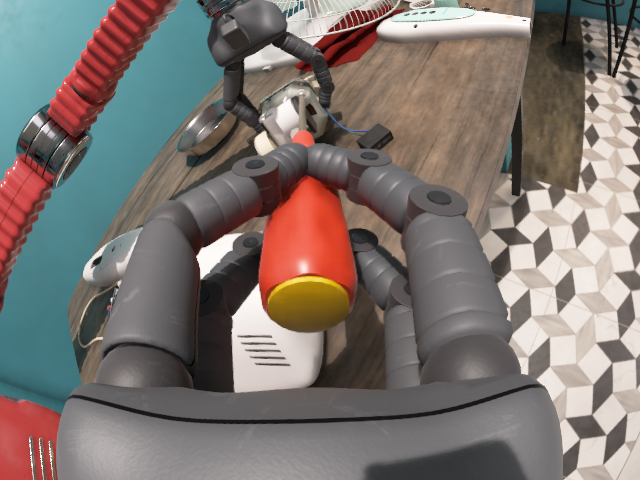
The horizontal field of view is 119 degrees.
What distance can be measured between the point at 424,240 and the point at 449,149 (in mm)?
269

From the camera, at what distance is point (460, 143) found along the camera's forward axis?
0.291 metres

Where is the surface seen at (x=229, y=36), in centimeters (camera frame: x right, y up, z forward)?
(-7.9, 17.8, 22.1)

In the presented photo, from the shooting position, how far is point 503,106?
0.285 meters

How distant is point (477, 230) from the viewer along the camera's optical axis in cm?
25.3

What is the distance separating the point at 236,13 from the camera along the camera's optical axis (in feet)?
0.818

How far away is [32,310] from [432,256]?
4.109 ft

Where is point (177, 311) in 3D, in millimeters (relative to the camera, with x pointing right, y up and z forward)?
(-28, -14, 54)

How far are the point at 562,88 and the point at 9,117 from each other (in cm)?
221.8

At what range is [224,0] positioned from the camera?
23.7 cm

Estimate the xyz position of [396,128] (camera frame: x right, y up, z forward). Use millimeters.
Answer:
(92, 134, 347)

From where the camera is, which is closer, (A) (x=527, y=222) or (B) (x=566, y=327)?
(B) (x=566, y=327)

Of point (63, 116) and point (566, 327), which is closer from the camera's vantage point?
point (63, 116)

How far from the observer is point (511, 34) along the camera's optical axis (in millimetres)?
327

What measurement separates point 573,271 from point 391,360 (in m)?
1.034

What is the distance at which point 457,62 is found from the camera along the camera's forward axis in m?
0.356

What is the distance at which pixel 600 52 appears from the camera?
0.993m

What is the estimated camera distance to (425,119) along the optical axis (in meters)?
0.332

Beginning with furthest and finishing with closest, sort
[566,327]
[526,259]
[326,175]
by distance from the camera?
[526,259] → [566,327] → [326,175]

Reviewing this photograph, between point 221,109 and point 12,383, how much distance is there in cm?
128.2

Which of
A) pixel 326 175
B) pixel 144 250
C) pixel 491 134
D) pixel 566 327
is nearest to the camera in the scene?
pixel 144 250

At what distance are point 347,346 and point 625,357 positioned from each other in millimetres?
961
